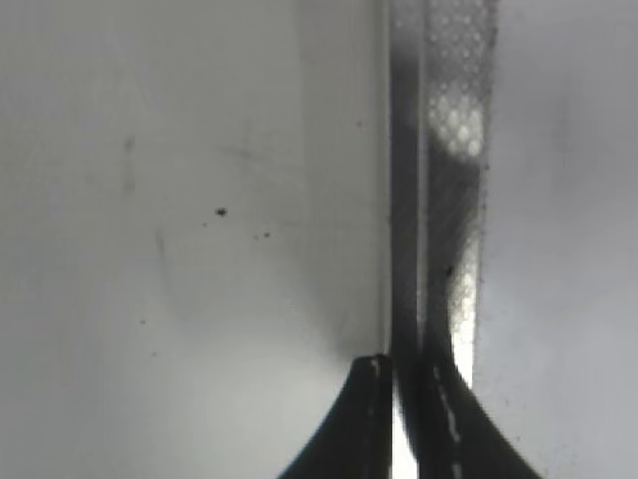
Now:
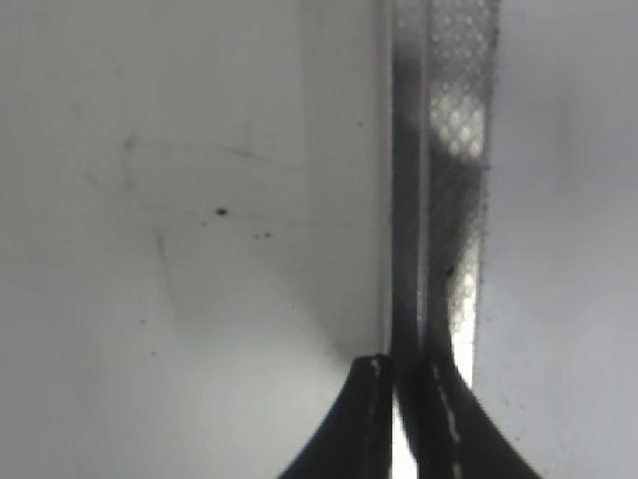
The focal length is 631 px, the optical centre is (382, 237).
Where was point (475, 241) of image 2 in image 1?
[474, 241]
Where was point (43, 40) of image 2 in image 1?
[40, 44]
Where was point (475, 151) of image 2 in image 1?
[473, 150]
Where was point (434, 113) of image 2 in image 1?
[432, 113]
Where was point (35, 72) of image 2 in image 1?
[33, 76]
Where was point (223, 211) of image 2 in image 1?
[222, 212]
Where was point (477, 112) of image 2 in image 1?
[476, 112]
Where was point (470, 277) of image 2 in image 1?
[469, 277]
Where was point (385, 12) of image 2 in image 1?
[381, 12]
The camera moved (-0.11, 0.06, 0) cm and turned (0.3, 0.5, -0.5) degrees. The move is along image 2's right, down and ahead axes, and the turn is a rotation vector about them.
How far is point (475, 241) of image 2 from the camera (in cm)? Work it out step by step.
In image 1: (474, 241)
Lens distortion: small
Without the rotation = (474, 241) rotated by (-0.3, -0.5, 0.5) degrees = (468, 245)
Disparity in x = 468 - 475 = -7 px, too small to triangulate
Estimated depth ≈ 11.6 cm
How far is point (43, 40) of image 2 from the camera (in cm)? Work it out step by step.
In image 1: (40, 44)
Lens distortion: small
Without the rotation = (40, 44) rotated by (-0.3, -0.5, 0.5) degrees = (35, 44)
Disparity in x = 35 - 43 = -8 px, too small to triangulate
Estimated depth ≈ 10.2 cm
